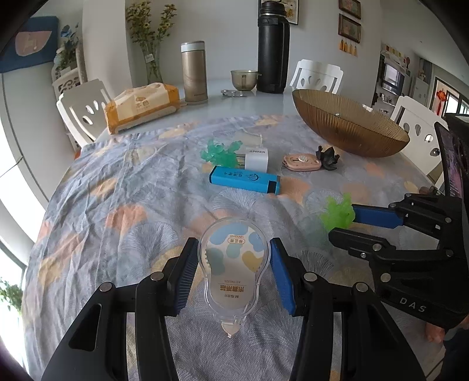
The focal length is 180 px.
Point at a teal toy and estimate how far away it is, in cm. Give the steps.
Position in the image: (217, 155)
Endpoints: (201, 151), (235, 154)
Apparent size = sqrt((235 - 201)**2 + (154 - 151)**2) = 34 px
Actual size ~ 4.1 cm
Distance from the camera = focal length * actual size / apparent size = 180 * 4.1 / 34 = 21.7 cm
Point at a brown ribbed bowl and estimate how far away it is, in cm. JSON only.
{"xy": [363, 132], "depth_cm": 19.4}
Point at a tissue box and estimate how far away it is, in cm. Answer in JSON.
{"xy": [140, 105], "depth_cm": 34.9}
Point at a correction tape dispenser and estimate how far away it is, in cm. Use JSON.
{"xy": [233, 248], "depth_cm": 10.9}
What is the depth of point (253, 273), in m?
0.102
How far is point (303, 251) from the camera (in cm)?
14.6
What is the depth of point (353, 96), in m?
1.113
